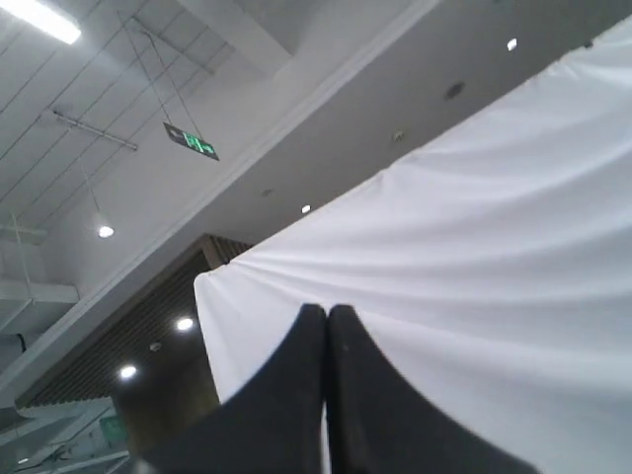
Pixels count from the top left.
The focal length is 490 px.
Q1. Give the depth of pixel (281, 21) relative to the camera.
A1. I'd say 299.6cm.

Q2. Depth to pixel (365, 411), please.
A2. The depth is 7.1cm.

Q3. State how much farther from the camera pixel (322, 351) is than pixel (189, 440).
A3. It's 3.2cm farther away.

